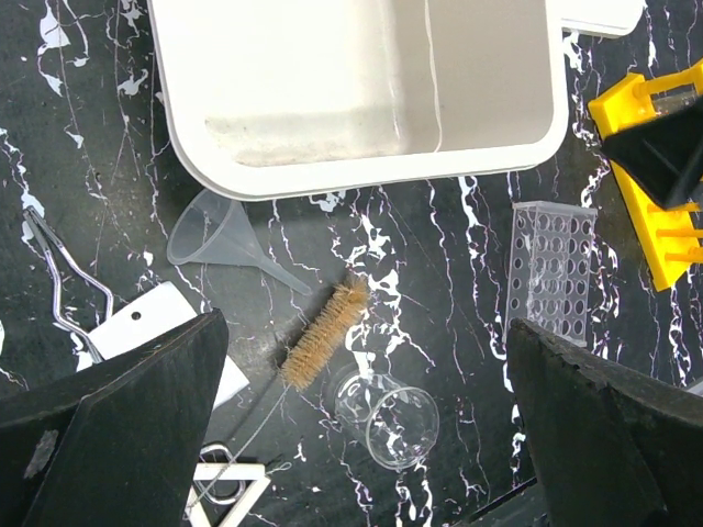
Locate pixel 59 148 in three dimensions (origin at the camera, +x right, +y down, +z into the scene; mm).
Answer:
(-176, -69, 293)

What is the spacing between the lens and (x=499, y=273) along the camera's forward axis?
1.442 ft

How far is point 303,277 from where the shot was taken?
361mm

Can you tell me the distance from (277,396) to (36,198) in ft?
0.67

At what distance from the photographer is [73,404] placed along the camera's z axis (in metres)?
0.08

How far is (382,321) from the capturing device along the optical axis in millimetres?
391

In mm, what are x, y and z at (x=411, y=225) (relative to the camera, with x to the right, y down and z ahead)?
(50, -32, 397)

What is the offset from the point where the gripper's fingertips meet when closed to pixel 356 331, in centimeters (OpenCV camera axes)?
(0.1, 3.5, 23.2)

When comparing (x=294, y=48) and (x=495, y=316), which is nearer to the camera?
(x=294, y=48)

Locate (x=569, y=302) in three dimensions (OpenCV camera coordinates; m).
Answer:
(0.225, 0.040, 0.478)

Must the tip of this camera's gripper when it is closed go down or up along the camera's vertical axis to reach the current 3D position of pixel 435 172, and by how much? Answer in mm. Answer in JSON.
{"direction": "up", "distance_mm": 64}

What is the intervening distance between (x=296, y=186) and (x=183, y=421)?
0.11 m

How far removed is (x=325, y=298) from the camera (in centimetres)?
36.9

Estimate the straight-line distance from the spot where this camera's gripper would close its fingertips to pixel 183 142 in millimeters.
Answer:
102

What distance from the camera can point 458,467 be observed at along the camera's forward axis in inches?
17.01

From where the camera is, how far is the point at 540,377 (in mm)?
119

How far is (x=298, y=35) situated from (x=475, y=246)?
0.23 meters

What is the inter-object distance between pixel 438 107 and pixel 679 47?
0.39 meters

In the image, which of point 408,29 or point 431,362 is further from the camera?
point 431,362

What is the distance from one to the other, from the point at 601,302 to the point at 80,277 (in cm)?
48.4

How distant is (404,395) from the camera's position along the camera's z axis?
0.39 metres

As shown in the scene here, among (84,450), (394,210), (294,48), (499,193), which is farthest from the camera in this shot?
(499,193)

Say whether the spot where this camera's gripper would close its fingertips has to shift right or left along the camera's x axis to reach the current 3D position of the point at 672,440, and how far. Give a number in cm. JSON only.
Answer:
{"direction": "right", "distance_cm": 4.3}

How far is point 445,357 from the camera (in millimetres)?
419

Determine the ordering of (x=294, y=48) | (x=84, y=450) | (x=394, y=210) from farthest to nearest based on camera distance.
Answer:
(x=394, y=210) → (x=294, y=48) → (x=84, y=450)

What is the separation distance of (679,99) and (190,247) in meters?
0.48
